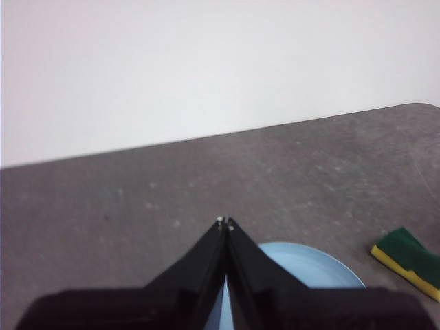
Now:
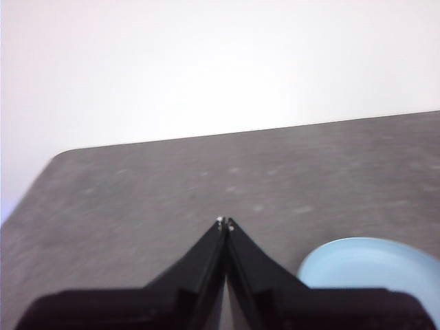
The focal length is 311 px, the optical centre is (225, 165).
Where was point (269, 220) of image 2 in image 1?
[187, 234]
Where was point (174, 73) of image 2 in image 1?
[82, 86]
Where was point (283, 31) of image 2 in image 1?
[194, 44]
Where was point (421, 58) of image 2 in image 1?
[322, 68]
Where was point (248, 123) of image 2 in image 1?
[168, 134]
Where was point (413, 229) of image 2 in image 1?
[317, 229]
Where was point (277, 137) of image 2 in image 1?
[198, 147]
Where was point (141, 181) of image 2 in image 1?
[49, 205]
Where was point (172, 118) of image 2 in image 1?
[85, 133]
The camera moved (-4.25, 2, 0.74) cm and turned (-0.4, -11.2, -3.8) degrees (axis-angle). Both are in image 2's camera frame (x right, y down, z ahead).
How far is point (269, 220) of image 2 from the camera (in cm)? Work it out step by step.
Same point in image 1: (187, 234)
Lens distortion: small
Without the rotation = (187, 234) rotated by (0.4, 11.2, 3.8) degrees = (244, 231)
Parallax in x = 244 − 269 = -25 px
Pixels from centre = 244 − 225 = 19 px
Depth = (focal length × move right − pixels from centre × move ahead) ÷ parallax = (311 × (-4.25) − 19 × 0.74) ÷ (-25) = (-1321.75 − 14.06) ÷ (-25) = -1335.81 ÷ (-25) = 53.4 cm
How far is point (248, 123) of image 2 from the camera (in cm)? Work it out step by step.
Same point in image 1: (168, 134)
Lens distortion: small
Without the rotation = (168, 134) rotated by (0.4, 11.2, 3.8) degrees = (232, 131)
Parallax in x = 232 − 248 = -16 px
Pixels from centre = 232 − 225 = 7 px
Depth = (focal length × move right − pixels from centre × move ahead) ÷ parallax = (311 × (-4.25) − 7 × 0.74) ÷ (-16) = (-1321.75 − 5.18) ÷ (-16) = -1326.93 ÷ (-16) = 82.9 cm
